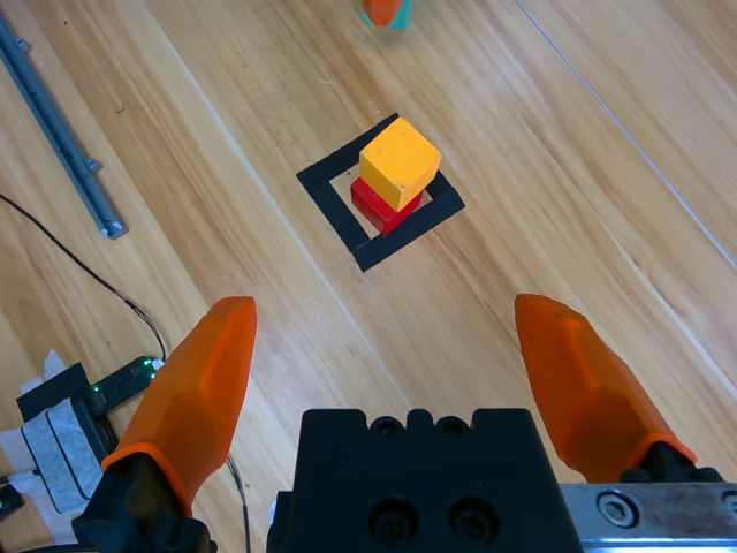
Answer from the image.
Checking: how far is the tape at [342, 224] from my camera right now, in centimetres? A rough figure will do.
about 37 centimetres

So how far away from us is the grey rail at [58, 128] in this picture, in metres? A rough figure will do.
about 0.37 metres

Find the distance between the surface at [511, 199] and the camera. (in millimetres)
about 377 millimetres

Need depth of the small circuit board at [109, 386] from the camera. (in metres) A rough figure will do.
about 0.34 metres

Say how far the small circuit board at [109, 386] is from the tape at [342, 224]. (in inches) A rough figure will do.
about 9 inches

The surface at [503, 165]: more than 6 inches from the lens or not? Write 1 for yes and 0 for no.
1

